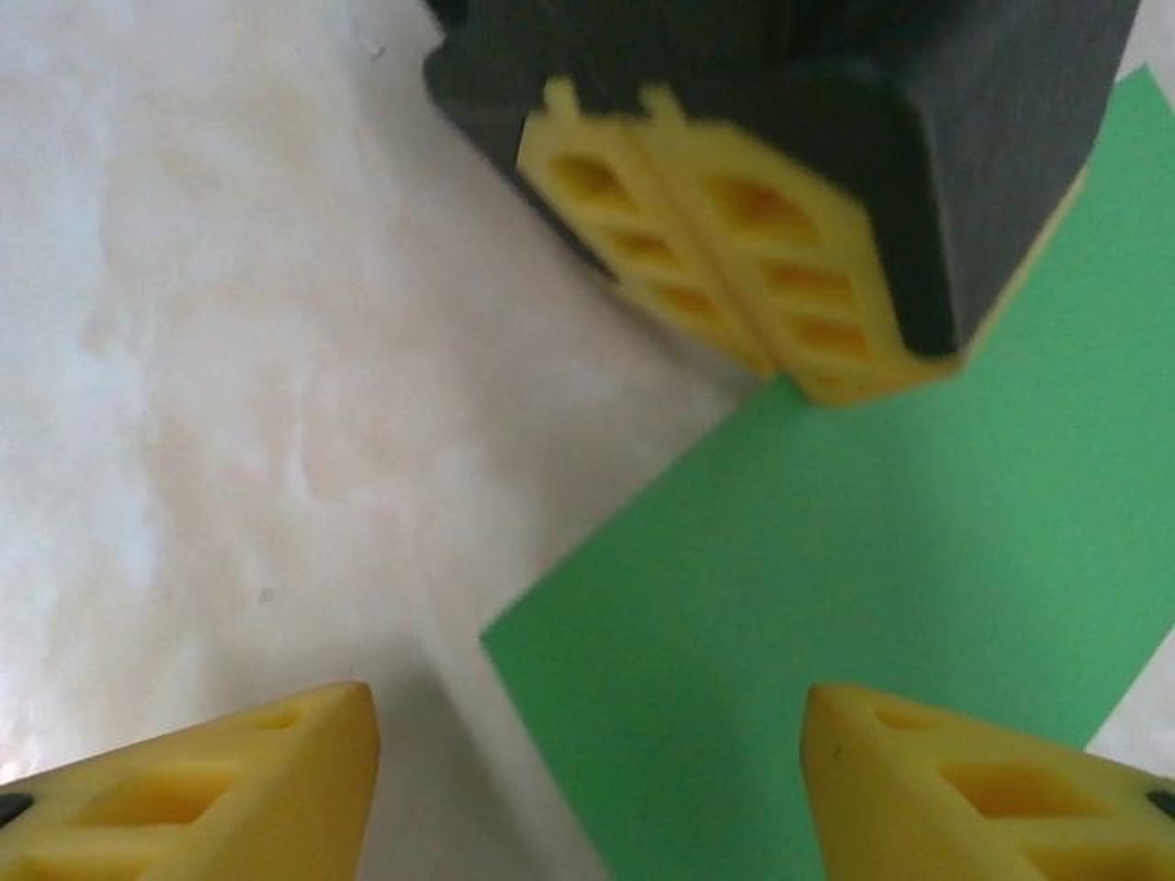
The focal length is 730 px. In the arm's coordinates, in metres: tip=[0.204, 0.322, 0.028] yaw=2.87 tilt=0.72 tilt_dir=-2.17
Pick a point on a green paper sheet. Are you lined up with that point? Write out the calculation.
Green paper sheet: at (882, 588)
Going straight down, the gripper lands at: (572, 711)
Offset right in the picture: about 0.053 m
Offset up in the picture: about 0.018 m
Picture right, in the arm's axes = (cos(yaw), sin(yaw)) = (cos(2.87), sin(2.87)) = (-0.963, 0.268)
Picture up, in the arm's axes = (-sin(yaw), cos(yaw)) = (-0.268, -0.963)
Move = offset right * picture right + offset up * picture up = 0.053 * (-0.963, 0.268) + 0.018 * (-0.268, -0.963) = (-0.056, -0.003) m
Target = tip + move = (0.204, 0.322) + (-0.056, -0.003) = (0.148, 0.319) m
Distance to move = sqrt((-0.056)^2 + (-0.003)^2) = 0.056 m
Lined up (within 0.02 m)? 0.056 >= 0.02, so no
